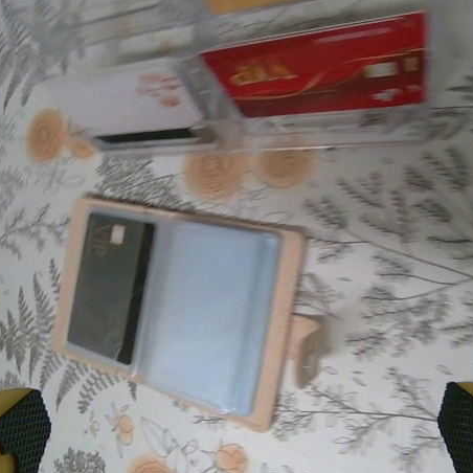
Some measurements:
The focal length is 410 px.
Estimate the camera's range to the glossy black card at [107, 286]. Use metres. 0.251 m
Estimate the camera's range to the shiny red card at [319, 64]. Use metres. 0.170 m
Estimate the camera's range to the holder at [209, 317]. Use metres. 0.220 m
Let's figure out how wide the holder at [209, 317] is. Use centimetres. 10.3 cm
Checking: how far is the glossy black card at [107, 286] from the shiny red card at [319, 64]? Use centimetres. 17.2 cm
